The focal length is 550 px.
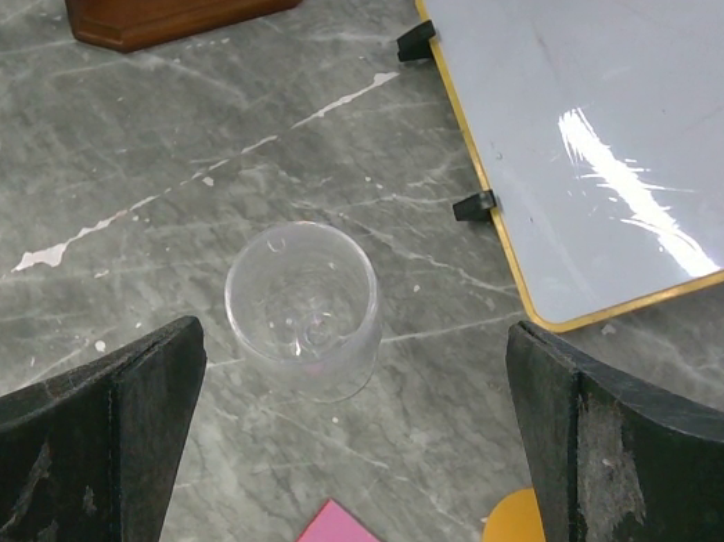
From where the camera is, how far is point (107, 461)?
93 mm

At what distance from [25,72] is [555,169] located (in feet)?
1.388

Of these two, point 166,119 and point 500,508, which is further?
point 166,119

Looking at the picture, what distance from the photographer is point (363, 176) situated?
16.46 inches

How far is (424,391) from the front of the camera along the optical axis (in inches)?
14.71

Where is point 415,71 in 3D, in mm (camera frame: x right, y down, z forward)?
(45, -165, 444)

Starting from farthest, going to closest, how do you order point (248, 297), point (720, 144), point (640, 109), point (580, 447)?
1. point (640, 109)
2. point (720, 144)
3. point (248, 297)
4. point (580, 447)

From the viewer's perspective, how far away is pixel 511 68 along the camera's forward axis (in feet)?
1.262

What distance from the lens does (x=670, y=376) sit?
1.234 ft

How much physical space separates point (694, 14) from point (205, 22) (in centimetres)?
35.8

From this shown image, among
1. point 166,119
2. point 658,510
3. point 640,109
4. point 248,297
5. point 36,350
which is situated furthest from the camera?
point 166,119

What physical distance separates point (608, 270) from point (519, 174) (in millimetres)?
89

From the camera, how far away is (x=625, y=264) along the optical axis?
335 millimetres

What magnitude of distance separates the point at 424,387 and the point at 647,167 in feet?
0.664

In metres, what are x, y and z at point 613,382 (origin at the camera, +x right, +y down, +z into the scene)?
(0.046, 0.020, 0.098)

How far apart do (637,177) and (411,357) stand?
0.188 m

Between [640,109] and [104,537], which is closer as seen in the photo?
[104,537]

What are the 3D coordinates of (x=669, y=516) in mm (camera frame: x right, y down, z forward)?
(41, 33, 71)

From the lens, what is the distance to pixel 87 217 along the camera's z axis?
40.9cm

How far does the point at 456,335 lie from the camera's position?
0.384 meters

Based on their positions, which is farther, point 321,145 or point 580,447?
point 321,145

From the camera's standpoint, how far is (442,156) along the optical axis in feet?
1.387

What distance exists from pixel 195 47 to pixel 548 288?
340 millimetres
